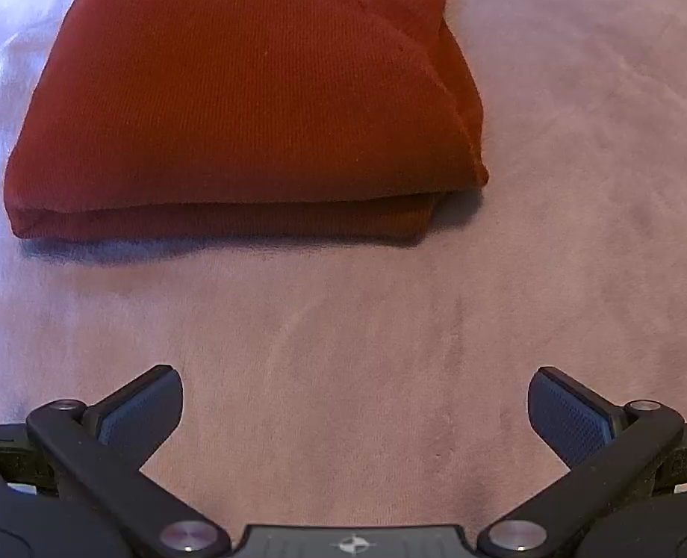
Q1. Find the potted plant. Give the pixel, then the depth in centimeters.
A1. I can't spot any potted plant.

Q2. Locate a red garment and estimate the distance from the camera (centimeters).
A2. column 249, row 81, 24.0 cm

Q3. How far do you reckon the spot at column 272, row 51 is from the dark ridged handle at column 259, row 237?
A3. I don't see any dark ridged handle in this image.

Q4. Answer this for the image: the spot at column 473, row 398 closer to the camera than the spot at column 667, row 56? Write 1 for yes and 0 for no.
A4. 1

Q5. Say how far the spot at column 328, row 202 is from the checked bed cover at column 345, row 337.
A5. I can't find the checked bed cover in this picture.

